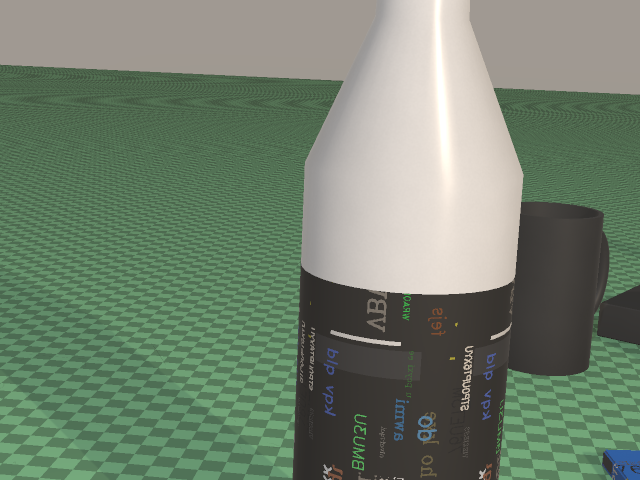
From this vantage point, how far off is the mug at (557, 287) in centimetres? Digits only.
70
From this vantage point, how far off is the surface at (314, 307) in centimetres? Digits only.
34
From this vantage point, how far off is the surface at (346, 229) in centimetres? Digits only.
33
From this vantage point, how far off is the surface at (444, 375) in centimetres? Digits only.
33
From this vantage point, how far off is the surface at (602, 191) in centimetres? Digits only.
161
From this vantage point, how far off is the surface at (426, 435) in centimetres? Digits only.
33
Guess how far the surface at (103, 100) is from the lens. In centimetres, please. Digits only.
305
